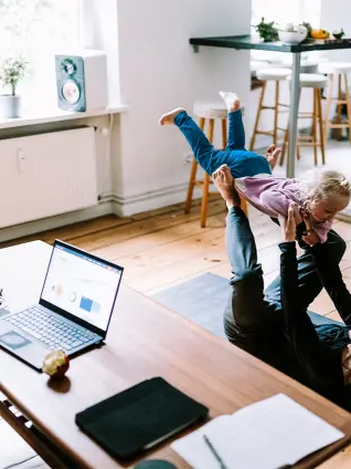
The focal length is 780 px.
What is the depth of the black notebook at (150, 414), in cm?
171.6
